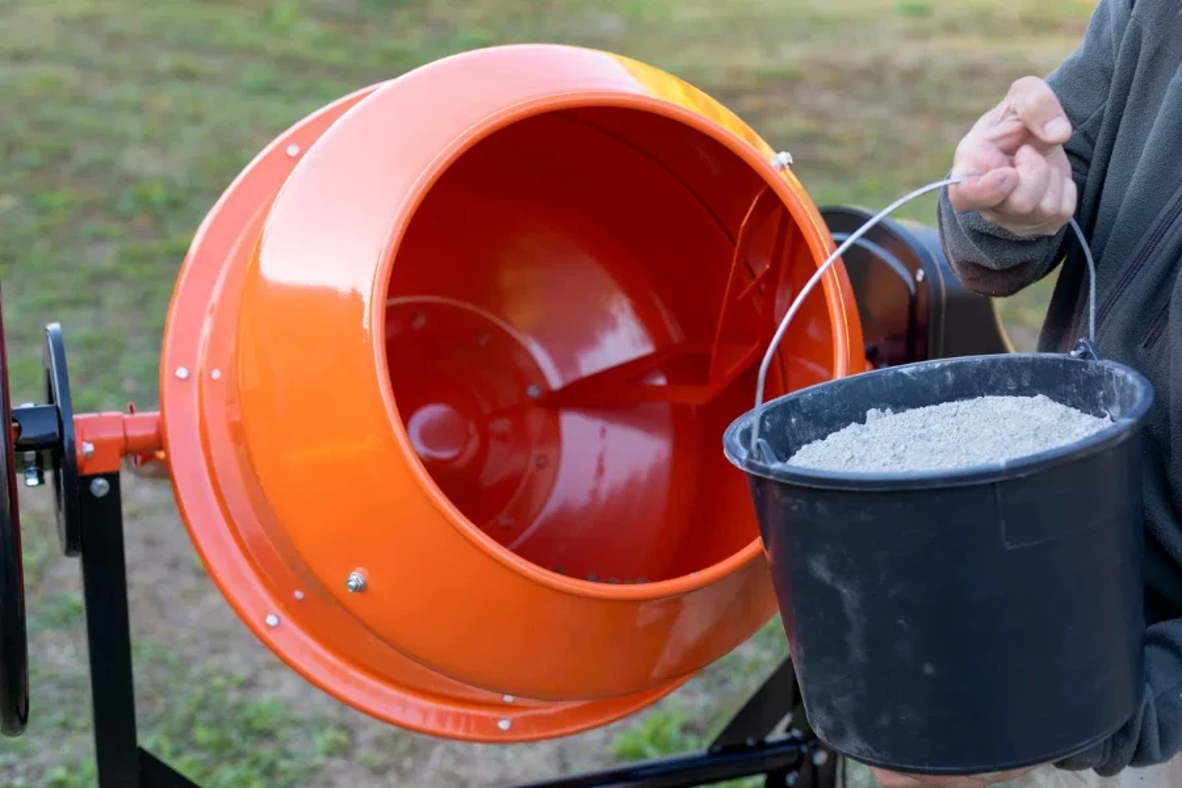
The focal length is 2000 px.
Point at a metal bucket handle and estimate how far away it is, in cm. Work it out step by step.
Pixel: (849, 243)
Edges: (765, 353), (1082, 235)
Span in the image = √((1082 − 765)² + (353 − 235)²) = 338 px
True span ≈ 21.5 cm
Distance from the camera = focal length × true span / span in the image = 2000 × 21.5 / 338 = 127.2 cm
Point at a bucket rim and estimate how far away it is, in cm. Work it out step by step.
Pixel: (955, 474)
Edges: (730, 462), (1148, 411)
Span in the image = √((1148 − 730)² + (462 − 411)²) = 421 px
True span ≈ 25.0 cm
Distance from the camera = focal length × true span / span in the image = 2000 × 25.0 / 421 = 118.8 cm
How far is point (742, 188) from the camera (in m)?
1.757
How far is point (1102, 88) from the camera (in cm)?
147.5
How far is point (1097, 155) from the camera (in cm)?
147.8
